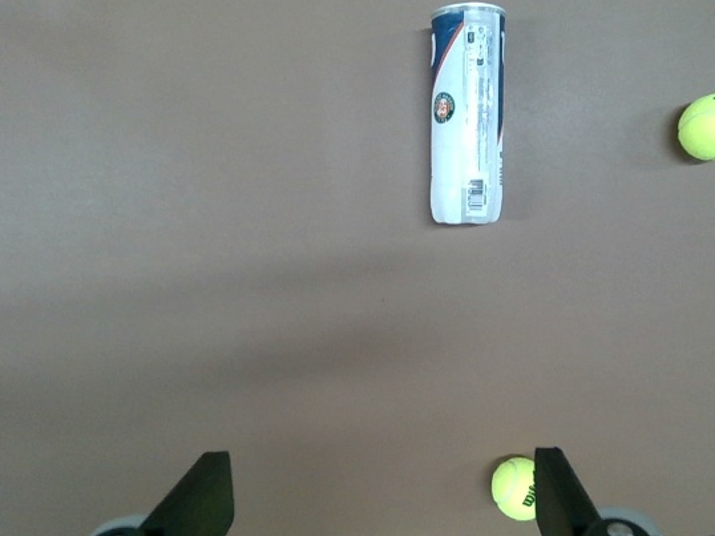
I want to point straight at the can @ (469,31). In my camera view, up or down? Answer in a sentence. The answer is up.
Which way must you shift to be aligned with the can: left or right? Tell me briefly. From what I can see, right.
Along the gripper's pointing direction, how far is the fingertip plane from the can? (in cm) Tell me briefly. About 36 centimetres, forward only.
